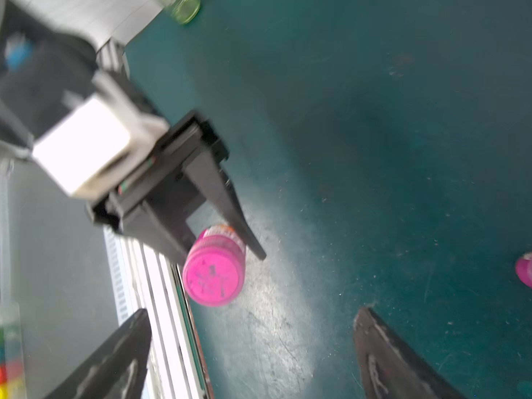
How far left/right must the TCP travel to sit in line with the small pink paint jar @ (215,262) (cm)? 2 centimeters to the left
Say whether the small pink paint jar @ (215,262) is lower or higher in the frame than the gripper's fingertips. higher
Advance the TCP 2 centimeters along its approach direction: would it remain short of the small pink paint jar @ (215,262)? yes
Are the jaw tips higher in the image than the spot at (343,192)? no
